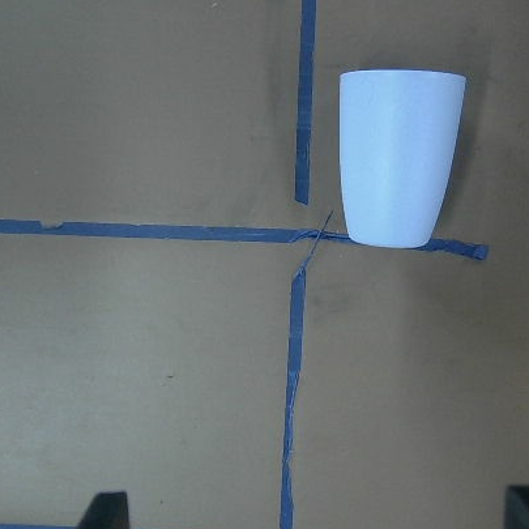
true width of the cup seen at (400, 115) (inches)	3
